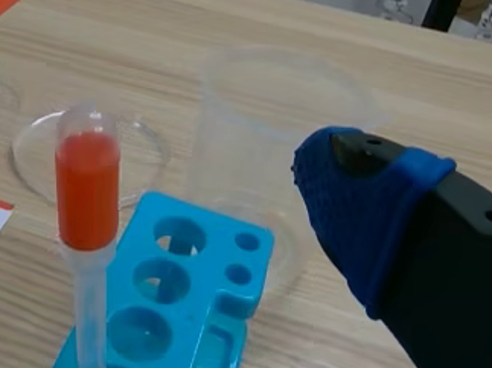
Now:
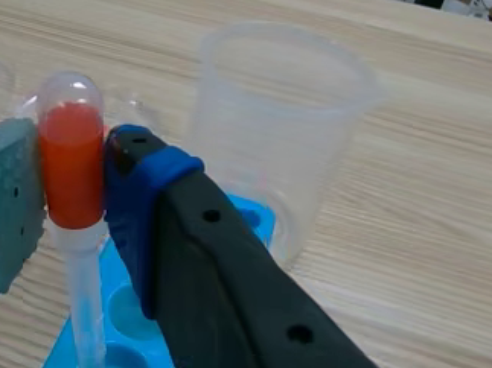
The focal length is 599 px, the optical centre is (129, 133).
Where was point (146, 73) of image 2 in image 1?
[151, 95]
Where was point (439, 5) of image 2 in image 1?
[446, 26]
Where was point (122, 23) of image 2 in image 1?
[128, 45]
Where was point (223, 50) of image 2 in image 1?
[224, 74]
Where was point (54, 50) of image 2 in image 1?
[60, 72]
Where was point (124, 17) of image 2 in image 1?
[130, 39]
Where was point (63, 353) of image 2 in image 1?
out of view
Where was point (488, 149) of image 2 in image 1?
out of view
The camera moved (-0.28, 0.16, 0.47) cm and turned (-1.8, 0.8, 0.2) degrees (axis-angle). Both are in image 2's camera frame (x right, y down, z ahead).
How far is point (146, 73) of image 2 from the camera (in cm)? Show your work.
In image 1: (151, 95)
Lens distortion: small
Without the rotation = (151, 95) rotated by (1.8, -0.8, -0.2) degrees = (143, 76)
Shift in x = 143 - 146 = -3 px, too small to triangulate
Depth by eye: about 41.5 cm
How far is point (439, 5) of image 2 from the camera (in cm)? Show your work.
In image 1: (446, 26)
Lens distortion: small
Without the rotation = (446, 26) rotated by (1.8, -0.8, -0.2) degrees = (437, 6)
Shift in x = 437 - 439 = -2 px, too small to triangulate
Depth by eye: about 178.0 cm
